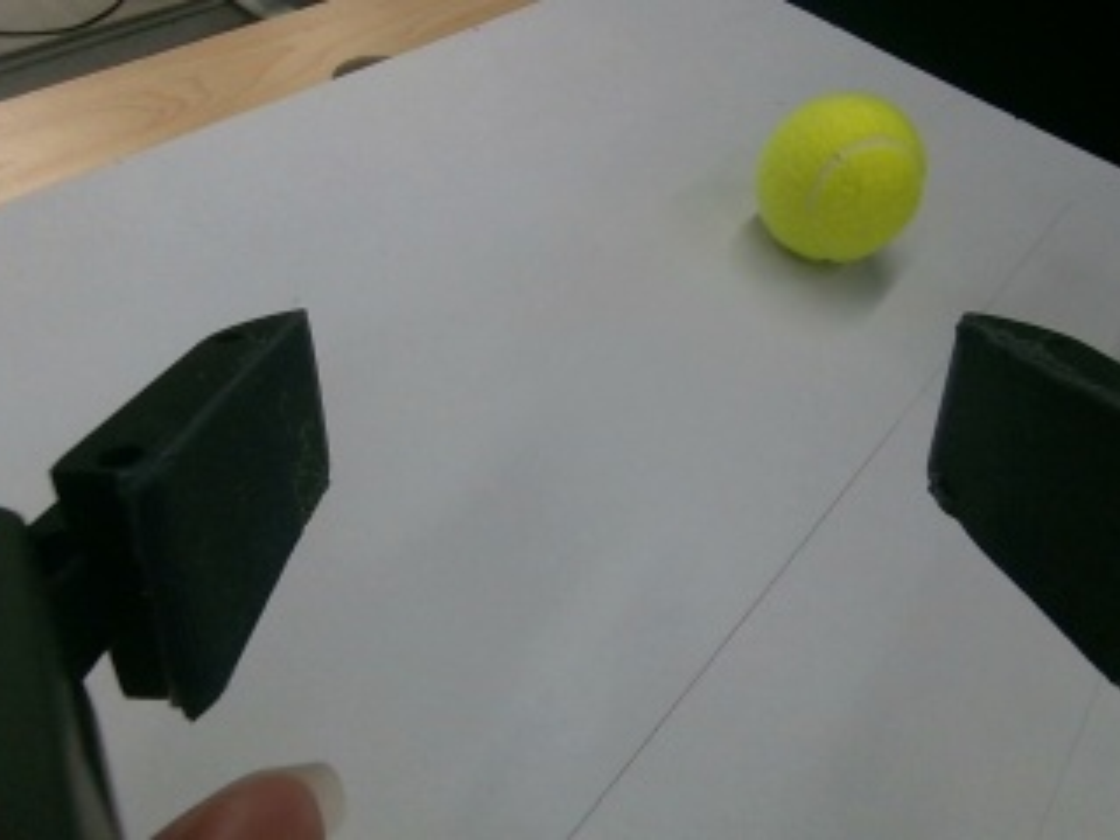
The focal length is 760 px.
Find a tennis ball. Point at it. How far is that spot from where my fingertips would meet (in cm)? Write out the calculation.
Where the fingertips would meet: pixel (614, 387), depth ≈ 10.8 cm
Tennis ball: pixel (841, 166), depth ≈ 28.5 cm
Ahead = object depth - fingertip depth = 28.5 - 10.8 = 17.7 cm
Right of the fingertips ≈ 9.3 cm
Down from the fingertips ≈ -9.1 cm
Distance = sqrt(ahead^2 + right^2 + down^2) = sqrt(17.7^2 + 9.3^2 + (-9.1)^2) = 22.0 cm
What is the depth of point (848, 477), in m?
0.261
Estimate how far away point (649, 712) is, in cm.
20.2
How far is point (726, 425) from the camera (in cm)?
26.7
